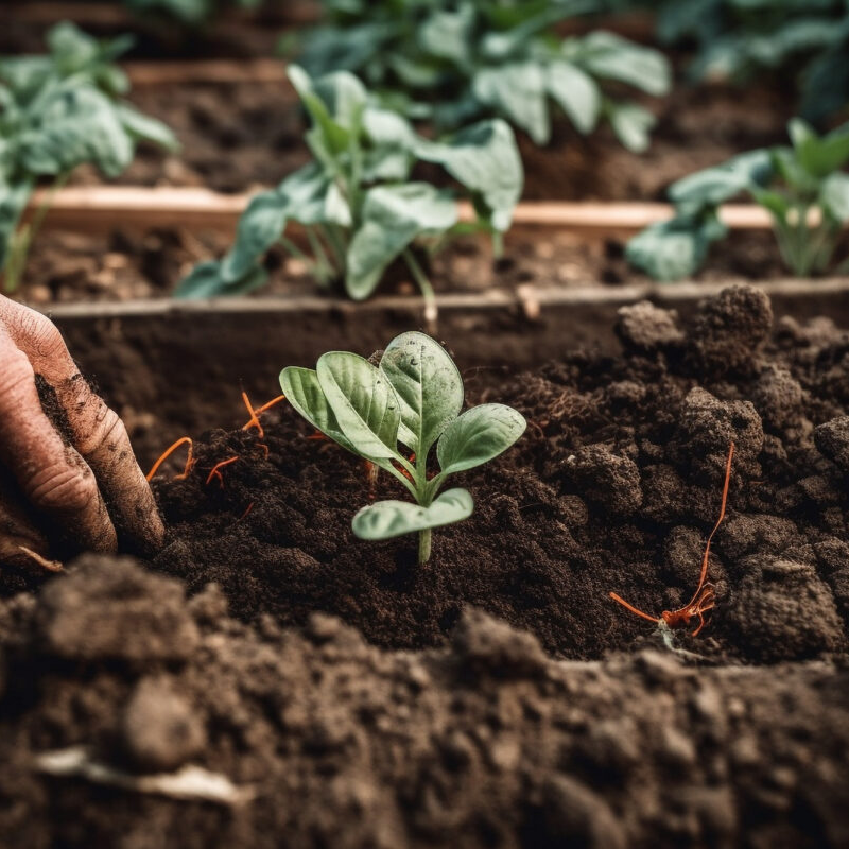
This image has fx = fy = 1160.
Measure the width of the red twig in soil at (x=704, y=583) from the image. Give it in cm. Around 3.7 centimetres.
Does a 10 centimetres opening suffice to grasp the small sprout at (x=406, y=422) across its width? Yep.
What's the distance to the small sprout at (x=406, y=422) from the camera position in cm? Around 43.2 centimetres.
